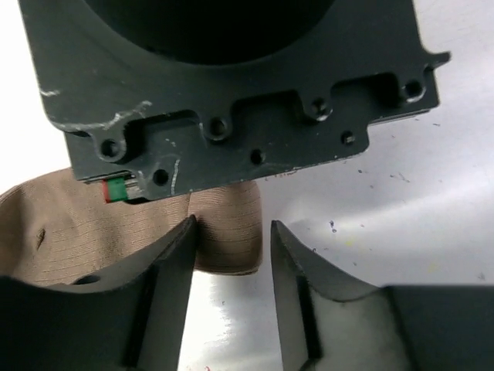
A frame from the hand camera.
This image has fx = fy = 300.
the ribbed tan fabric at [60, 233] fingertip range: 11 cm
